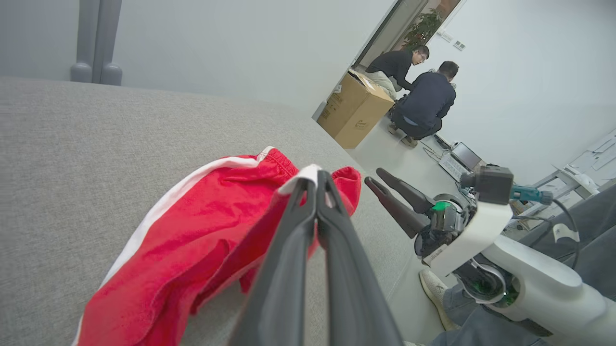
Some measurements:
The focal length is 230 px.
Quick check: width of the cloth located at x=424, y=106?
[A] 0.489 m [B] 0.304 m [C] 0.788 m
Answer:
A
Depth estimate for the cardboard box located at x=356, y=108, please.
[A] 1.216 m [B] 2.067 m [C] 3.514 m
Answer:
A
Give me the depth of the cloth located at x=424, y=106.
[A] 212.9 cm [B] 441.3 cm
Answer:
A
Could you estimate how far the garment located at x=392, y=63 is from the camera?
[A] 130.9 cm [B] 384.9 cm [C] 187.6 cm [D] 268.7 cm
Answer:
D
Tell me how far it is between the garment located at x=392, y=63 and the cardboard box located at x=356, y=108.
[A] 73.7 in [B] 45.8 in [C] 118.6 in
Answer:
A
